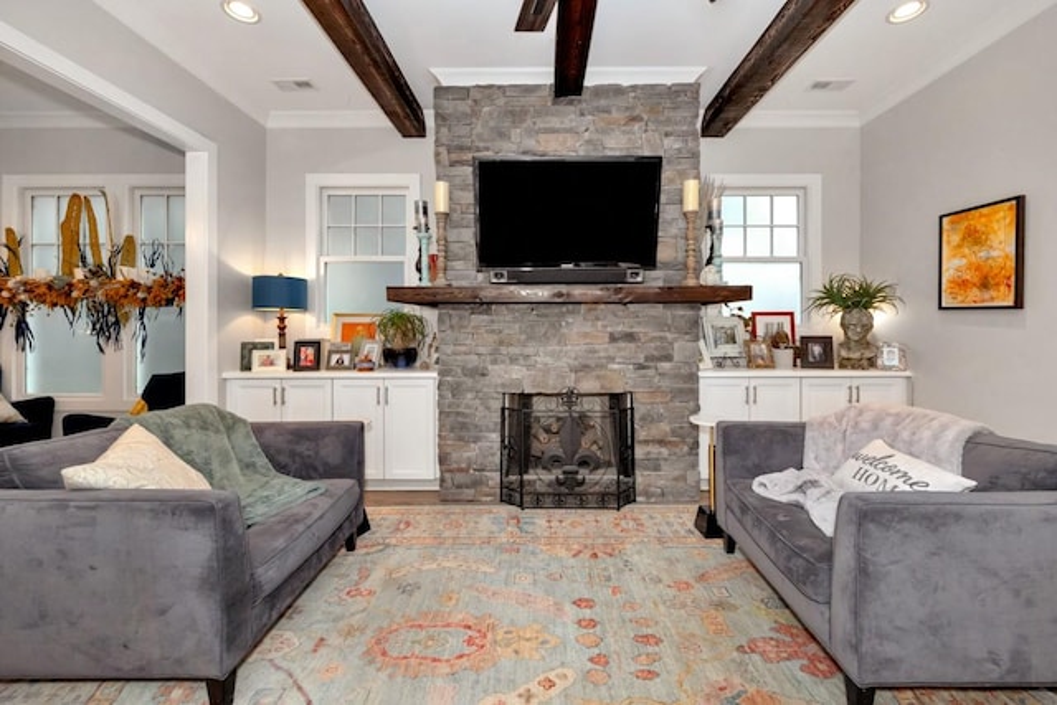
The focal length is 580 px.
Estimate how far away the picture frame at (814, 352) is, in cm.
422.3
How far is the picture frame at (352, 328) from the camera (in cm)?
443.8
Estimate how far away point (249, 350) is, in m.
4.137
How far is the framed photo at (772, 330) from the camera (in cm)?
442.2
